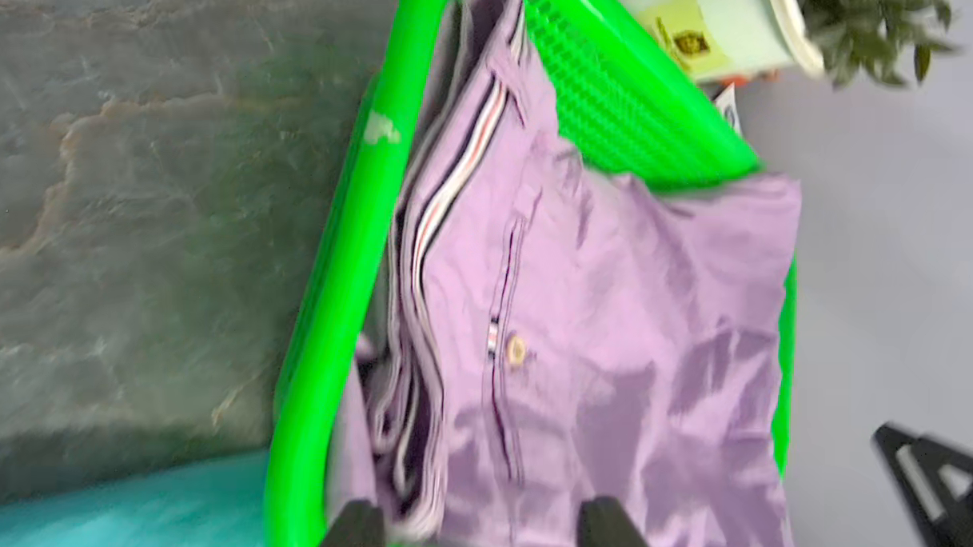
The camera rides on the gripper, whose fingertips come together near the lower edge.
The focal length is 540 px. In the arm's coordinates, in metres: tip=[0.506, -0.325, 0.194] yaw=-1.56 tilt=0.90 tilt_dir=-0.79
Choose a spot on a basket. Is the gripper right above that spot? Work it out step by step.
Basket: at (339, 289)
Going straight down, the gripper lands at: (284, 437)
Offset right in the image ≈ 0.014 m
Offset up in the image ≈ 0.038 m
Image right, in the arm's axes = (cos(yaw), sin(yaw)) = (cos(-1.56), sin(-1.56)) = (0.011, -1.000)
Image up, in the arm's axes = (-sin(yaw), cos(yaw)) = (1.000, 0.011)
Move = offset right × image right + offset up × image up = 0.014 × (0.011, -1.000) + 0.038 × (1.000, 0.011) = (0.038, -0.014) m
New position = tip + move = (0.506, -0.325) + (0.038, -0.014) = (0.544, -0.339) m
Length of the move = √(0.038² + (-0.014)²) = 0.040 m
Lined up (within 0.02 m)? 0.040 ≥ 0.02, so no
